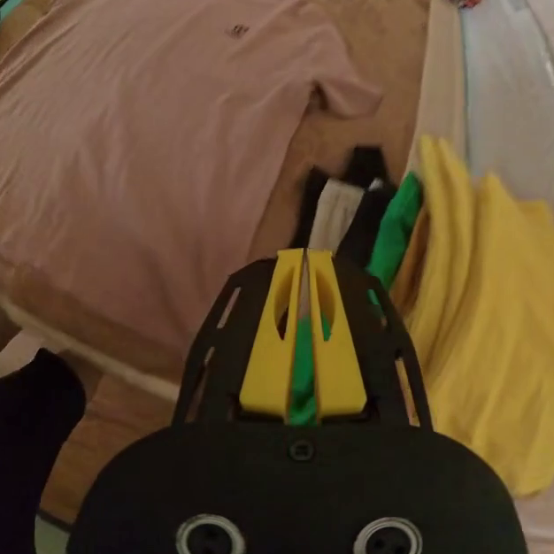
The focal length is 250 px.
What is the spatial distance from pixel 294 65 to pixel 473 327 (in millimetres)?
459

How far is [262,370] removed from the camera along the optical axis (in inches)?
2.79

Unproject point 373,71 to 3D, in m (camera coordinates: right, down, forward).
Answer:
(0.191, -0.415, 0.374)

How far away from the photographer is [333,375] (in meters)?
0.068

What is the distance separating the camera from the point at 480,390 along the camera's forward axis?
0.170 m

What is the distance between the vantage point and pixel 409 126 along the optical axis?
396 mm

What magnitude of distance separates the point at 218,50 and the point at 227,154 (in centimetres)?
19.6

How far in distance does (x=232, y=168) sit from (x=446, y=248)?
274 millimetres

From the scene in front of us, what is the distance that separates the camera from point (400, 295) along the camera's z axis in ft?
0.814

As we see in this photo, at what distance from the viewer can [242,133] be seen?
0.312 m

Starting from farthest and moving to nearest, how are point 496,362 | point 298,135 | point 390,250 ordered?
point 298,135
point 390,250
point 496,362

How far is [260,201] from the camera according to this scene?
1.067 feet

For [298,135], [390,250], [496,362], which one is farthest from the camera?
[298,135]

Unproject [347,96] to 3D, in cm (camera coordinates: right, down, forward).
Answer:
(12.0, -31.5, 35.7)

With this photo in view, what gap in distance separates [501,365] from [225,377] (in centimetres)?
25.3

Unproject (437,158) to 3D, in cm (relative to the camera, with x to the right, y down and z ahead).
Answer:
(18.7, -13.6, 23.3)

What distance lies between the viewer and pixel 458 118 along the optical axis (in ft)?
1.438

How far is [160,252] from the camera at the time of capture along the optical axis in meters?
0.292

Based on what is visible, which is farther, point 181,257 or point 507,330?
point 181,257

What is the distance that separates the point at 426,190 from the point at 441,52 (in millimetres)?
668

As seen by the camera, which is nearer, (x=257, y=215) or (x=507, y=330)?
(x=507, y=330)

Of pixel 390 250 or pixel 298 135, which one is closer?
pixel 390 250

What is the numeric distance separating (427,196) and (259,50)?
0.359m
